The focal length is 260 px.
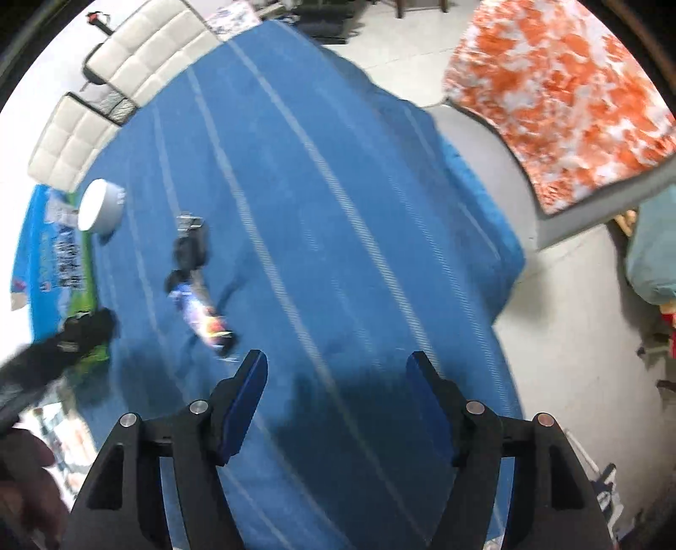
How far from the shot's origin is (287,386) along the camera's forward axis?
17.9 cm

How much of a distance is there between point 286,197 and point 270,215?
1.8 centimetres

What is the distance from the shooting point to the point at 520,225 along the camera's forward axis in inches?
16.02

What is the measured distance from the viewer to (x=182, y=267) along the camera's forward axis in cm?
20.0

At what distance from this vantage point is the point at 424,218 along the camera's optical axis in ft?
0.543

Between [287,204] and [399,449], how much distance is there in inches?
7.89

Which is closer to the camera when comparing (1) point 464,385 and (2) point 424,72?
(1) point 464,385

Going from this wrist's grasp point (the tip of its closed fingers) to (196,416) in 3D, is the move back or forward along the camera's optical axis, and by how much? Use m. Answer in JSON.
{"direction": "back", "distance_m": 0.065}

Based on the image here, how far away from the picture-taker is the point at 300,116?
0.187m

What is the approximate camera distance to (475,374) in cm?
15.4

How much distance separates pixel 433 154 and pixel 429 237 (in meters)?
0.325

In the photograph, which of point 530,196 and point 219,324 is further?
point 530,196

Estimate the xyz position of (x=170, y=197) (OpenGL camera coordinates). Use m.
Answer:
(-0.165, 0.089, -0.209)

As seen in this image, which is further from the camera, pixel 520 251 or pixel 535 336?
pixel 535 336

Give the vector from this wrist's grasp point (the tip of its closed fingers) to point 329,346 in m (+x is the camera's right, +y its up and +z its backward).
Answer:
(-0.005, -0.004, -0.045)

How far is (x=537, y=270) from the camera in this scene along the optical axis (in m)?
0.699

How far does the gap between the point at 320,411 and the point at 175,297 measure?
0.517ft

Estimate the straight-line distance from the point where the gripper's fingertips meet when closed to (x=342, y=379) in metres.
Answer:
0.050

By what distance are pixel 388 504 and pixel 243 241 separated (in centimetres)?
24.8

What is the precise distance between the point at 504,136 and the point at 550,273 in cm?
57.0

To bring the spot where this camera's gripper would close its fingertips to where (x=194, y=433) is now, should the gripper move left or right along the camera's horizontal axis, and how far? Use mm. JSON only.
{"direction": "left", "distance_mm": 41}

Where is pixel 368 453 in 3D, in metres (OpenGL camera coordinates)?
(0.024, -0.125, -0.165)

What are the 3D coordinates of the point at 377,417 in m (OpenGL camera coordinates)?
(0.029, -0.092, -0.166)

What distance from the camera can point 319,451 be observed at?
172 mm

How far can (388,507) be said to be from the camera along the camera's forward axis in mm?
157

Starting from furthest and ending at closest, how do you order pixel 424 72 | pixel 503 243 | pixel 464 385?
pixel 424 72 → pixel 503 243 → pixel 464 385

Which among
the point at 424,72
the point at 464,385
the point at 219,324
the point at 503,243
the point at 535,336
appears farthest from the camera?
the point at 424,72
